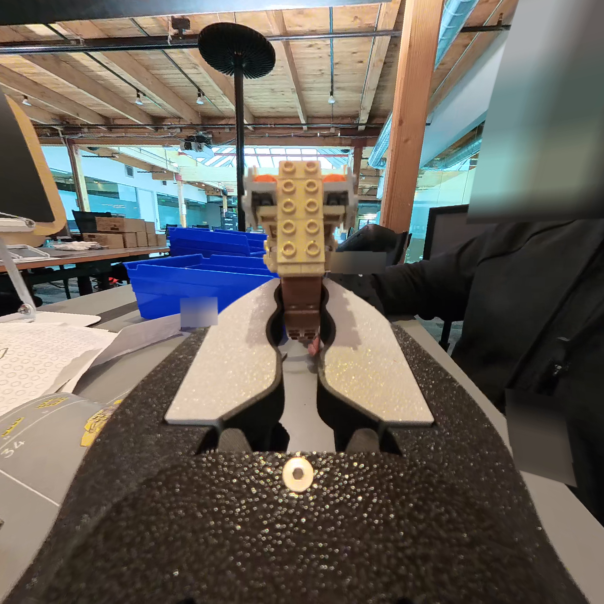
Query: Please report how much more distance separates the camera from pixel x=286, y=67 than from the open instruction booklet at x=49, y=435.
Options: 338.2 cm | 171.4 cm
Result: 338.2 cm
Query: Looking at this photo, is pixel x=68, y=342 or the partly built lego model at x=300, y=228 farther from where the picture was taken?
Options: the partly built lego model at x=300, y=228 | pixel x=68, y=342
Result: pixel x=68, y=342
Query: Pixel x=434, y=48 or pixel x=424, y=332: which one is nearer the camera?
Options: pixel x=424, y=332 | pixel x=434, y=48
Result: pixel x=424, y=332
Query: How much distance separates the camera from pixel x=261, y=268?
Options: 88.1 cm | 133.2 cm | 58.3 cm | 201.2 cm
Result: 58.3 cm
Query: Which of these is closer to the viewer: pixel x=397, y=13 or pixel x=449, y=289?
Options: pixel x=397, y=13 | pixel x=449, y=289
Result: pixel x=449, y=289
